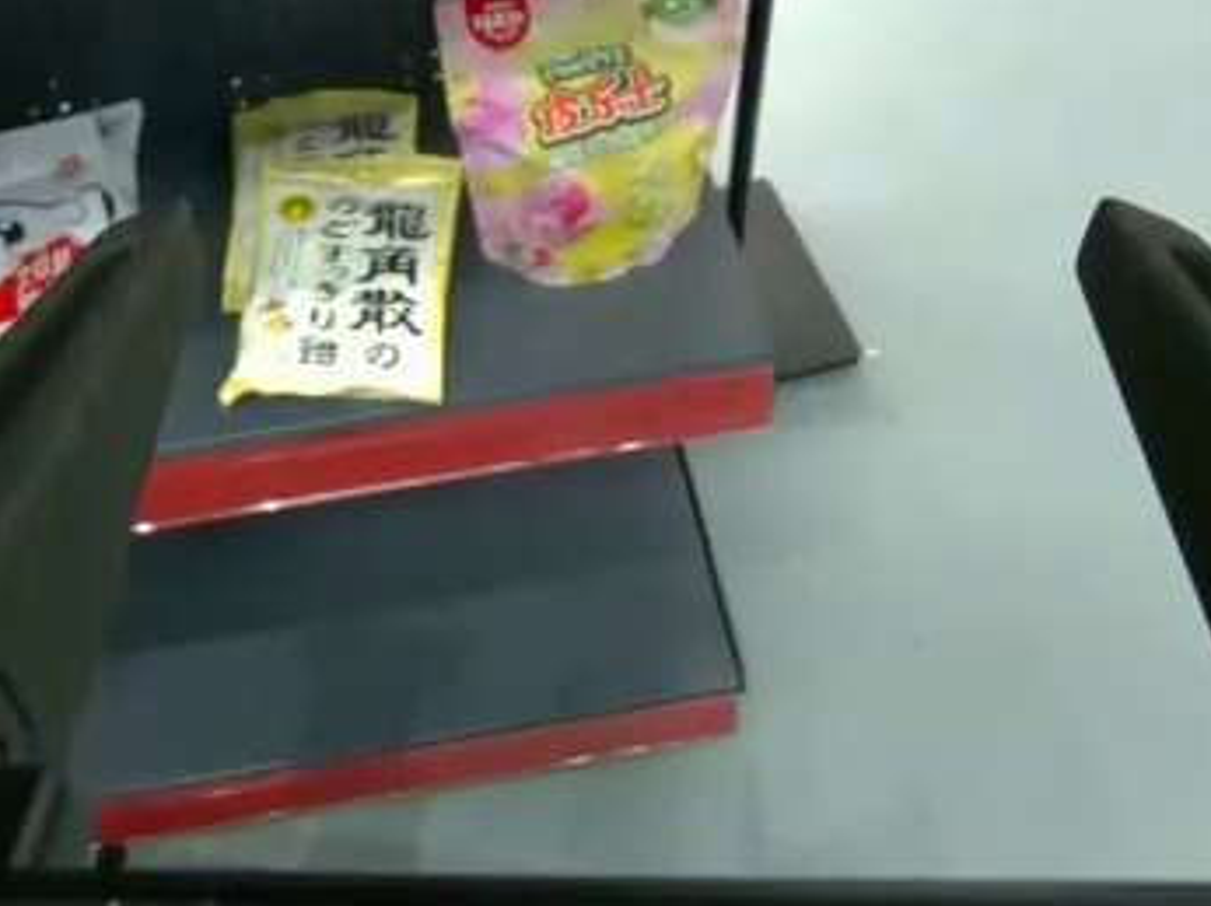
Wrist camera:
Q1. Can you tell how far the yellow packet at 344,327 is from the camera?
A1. 69.8 centimetres

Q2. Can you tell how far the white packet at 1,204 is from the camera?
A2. 73.0 centimetres

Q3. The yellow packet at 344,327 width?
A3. 11.8 centimetres

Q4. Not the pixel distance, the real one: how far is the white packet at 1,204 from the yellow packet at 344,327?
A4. 23.9 centimetres

